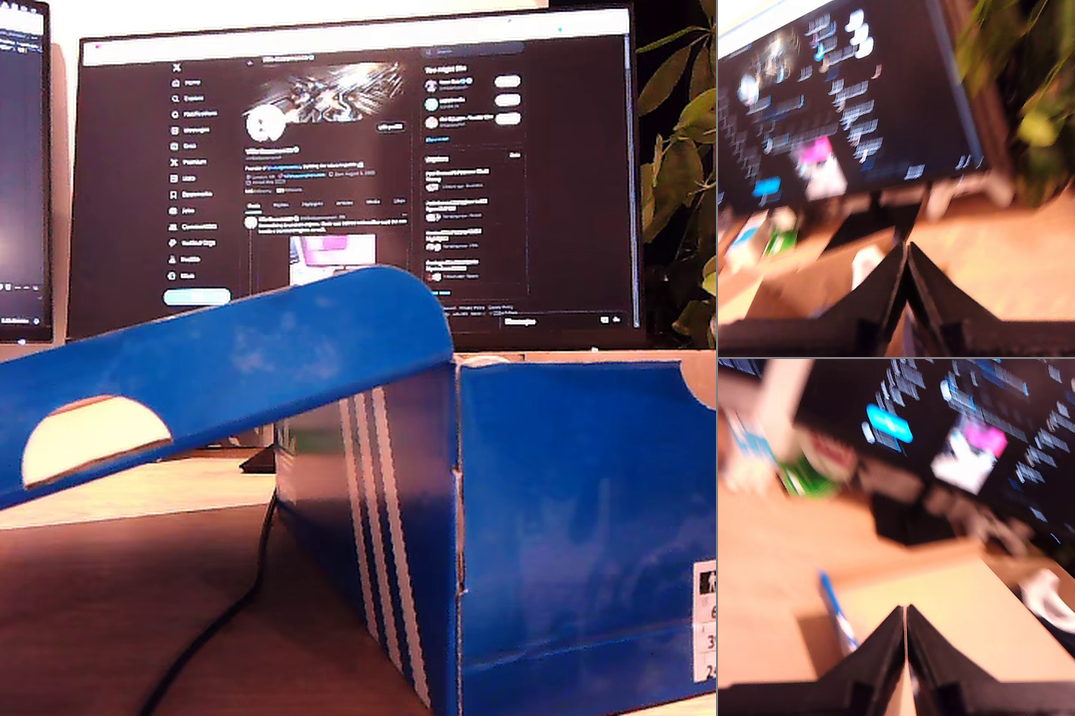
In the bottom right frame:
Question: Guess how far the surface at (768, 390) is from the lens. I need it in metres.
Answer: About 0.511 meters.

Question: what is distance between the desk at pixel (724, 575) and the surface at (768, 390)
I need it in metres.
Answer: About 0.314 meters.

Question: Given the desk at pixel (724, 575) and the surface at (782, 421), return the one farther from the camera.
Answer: The surface at (782, 421).

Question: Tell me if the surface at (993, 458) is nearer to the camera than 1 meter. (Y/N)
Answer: Y.

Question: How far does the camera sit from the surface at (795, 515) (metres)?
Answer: About 0.476 meters.

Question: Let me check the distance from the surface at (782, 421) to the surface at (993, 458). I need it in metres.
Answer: About 0.336 meters.

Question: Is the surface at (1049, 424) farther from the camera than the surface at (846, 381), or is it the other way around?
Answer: The surface at (1049, 424).

